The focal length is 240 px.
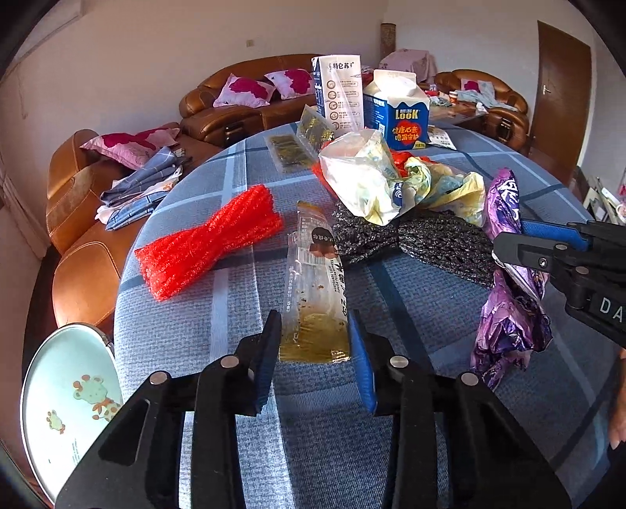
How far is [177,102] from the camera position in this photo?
1.742 meters

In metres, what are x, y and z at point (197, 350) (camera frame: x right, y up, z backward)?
(-0.064, -0.051, -0.115)

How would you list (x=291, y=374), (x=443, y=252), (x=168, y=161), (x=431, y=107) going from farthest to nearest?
(x=431, y=107) → (x=168, y=161) → (x=443, y=252) → (x=291, y=374)

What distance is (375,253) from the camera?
5.83 inches

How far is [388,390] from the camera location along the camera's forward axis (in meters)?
0.065

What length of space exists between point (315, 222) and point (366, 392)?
11.8 centimetres

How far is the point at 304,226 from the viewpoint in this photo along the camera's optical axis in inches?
6.33

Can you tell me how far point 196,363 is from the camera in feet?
0.358

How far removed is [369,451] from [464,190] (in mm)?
165

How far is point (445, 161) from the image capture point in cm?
25.4

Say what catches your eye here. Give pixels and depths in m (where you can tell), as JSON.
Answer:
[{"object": "clear snack wrapper", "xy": [315, 282]}, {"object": "table", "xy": [450, 356], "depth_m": 0.107}]

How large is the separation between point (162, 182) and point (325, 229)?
0.785 metres

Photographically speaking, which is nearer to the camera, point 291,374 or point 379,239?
point 291,374

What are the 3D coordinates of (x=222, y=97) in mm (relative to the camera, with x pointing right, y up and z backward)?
(-769, 1347, -1615)

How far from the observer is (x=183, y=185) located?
258mm

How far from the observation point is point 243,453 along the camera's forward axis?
7.5 cm

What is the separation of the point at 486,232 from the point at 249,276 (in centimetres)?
16.4

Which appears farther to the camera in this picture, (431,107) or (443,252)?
(431,107)
